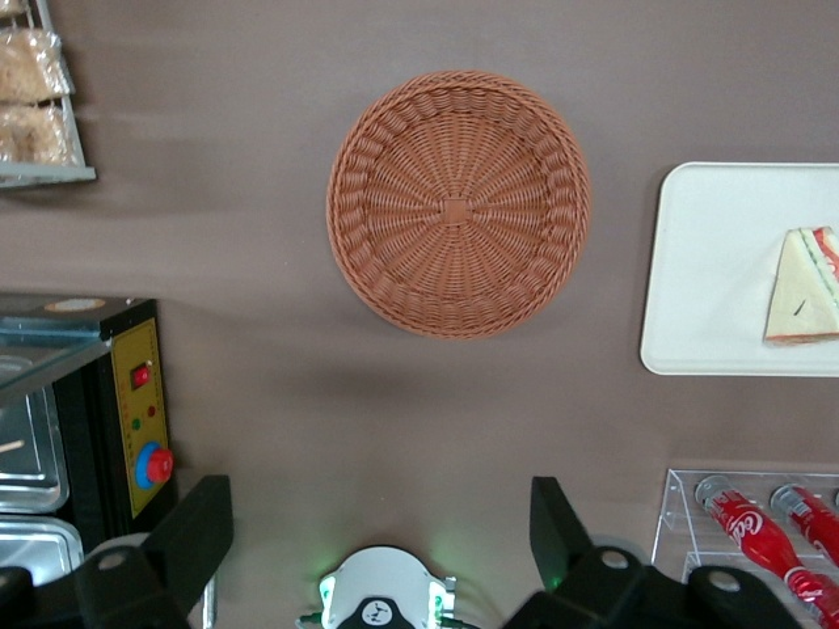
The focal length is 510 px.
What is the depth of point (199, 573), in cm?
12.7
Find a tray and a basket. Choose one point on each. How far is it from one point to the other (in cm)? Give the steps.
Tray: at (726, 215), depth ≈ 61.0 cm
Basket: at (459, 202), depth ≈ 59.8 cm
Difference in the image plane ≈ 32.5 cm
Depth difference = 61.0 - 59.8 = 1.2 cm
Distance = √(difference in the image plane² + depth difference²) = √(32.5² + 1.2²) = 32.5 cm
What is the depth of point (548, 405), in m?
0.684
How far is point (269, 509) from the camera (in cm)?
73.4
